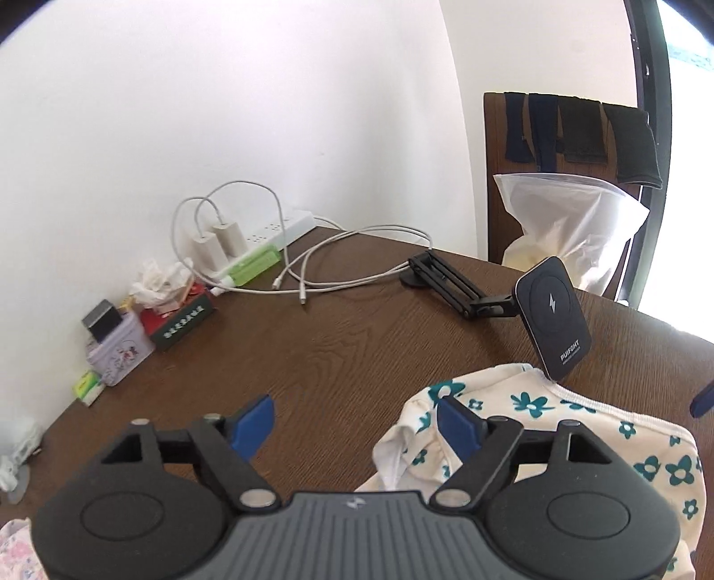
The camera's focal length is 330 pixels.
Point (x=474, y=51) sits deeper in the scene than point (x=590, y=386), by 33 cm.
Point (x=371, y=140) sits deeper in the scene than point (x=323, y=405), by 44 cm.
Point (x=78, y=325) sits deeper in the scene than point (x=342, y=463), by 15 cm.
